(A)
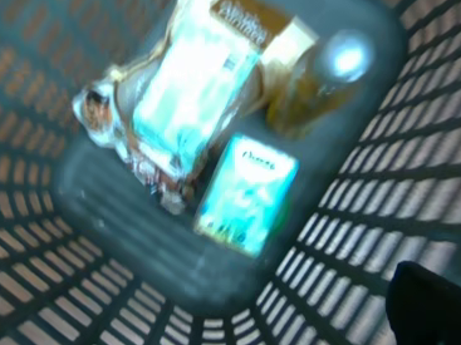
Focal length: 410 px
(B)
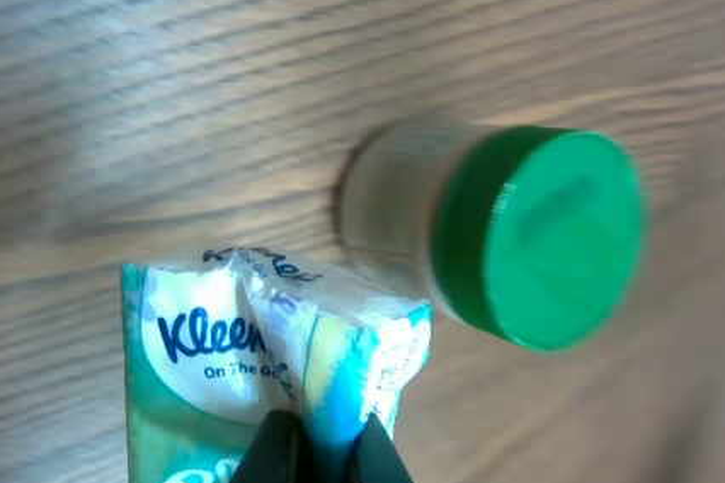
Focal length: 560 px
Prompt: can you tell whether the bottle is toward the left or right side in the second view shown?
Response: Right.

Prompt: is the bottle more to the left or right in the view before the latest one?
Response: Right.

